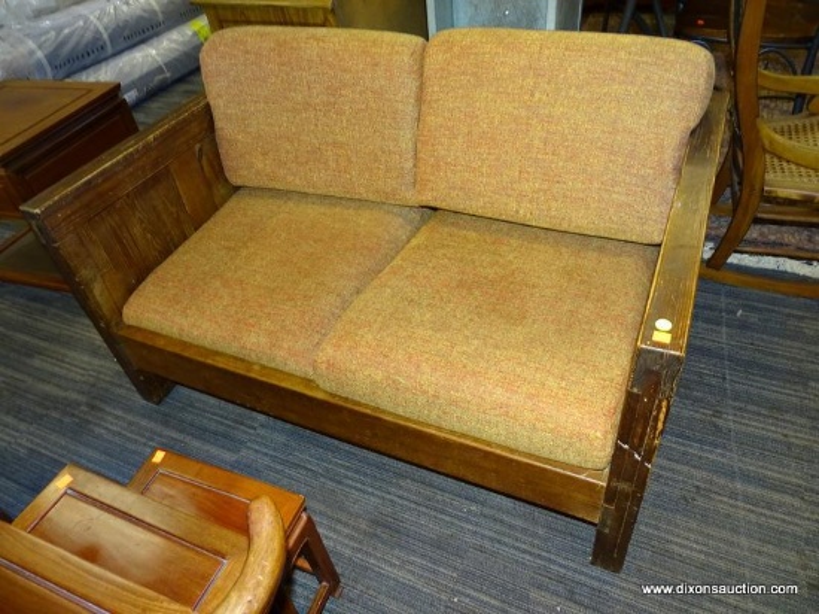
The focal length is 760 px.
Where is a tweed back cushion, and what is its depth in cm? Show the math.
Position in the image: (560, 128)
Endpoints: (420, 125), (694, 125)
Span in pixels = 694 − 420 = 274 px
True span ≈ 56.0 cm
Depth = focal length × true span ÷ span in pixels = 760 × 56.0 ÷ 274 = 155.3 cm
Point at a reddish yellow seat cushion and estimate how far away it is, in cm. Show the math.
Position in the image: (498, 334)
Endpoints: (328, 337), (635, 334)
Span in pixels = √((635 − 328)² + (337 − 334)²) = 307 px
True span ≈ 58.9 cm
Depth = focal length × true span ÷ span in pixels = 760 × 58.9 ÷ 307 = 145.8 cm
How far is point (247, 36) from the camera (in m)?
1.799
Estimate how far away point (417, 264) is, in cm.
164.4
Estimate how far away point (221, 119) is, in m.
1.876
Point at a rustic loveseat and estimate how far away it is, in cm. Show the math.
Position in the image: (419, 248)
Endpoints: (26, 212), (693, 277)
Span in pixels = √((693 − 26)² + (277 − 212)²) = 670 px
True span ≈ 140.3 cm
Depth = focal length × true span ÷ span in pixels = 760 × 140.3 ÷ 670 = 159.1 cm
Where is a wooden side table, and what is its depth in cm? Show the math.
Position in the image: (137, 537)
Endpoints: (33, 501), (238, 575)
Span in pixels = √((238 − 33)² + (575 − 501)²) = 218 px
True span ≈ 35.3 cm
Depth = focal length × true span ÷ span in pixels = 760 × 35.3 ÷ 218 = 123.1 cm
